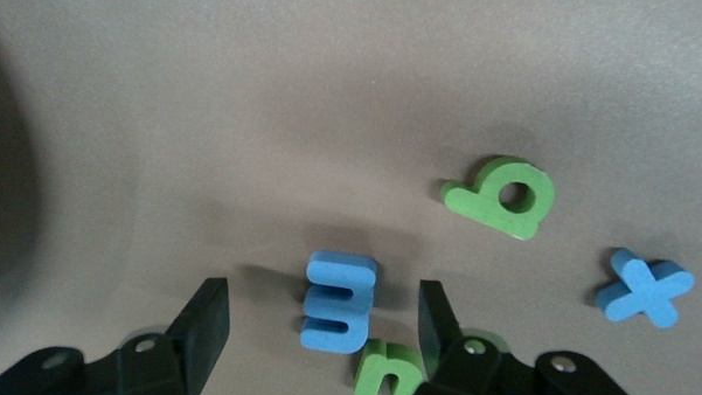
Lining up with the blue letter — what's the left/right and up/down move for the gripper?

To face the blue letter head-on, the hand should translate 0.007 metres right and 0.007 metres up.

